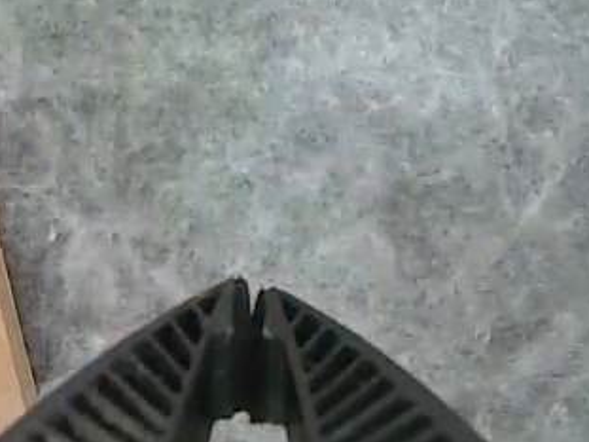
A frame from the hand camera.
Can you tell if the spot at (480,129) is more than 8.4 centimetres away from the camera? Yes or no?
yes
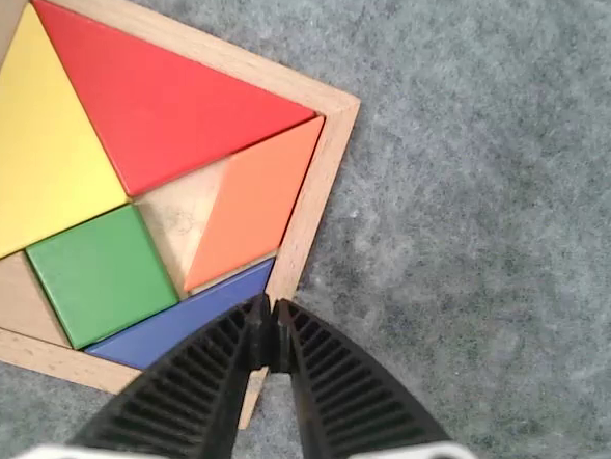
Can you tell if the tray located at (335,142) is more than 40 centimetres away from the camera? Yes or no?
no
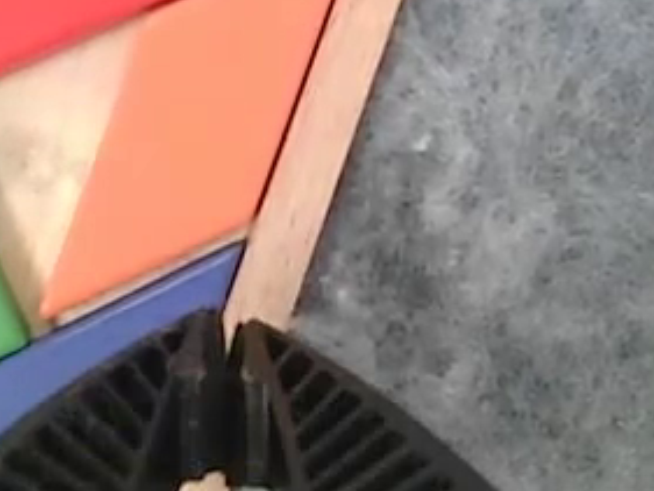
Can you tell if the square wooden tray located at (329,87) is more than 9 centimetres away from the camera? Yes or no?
yes
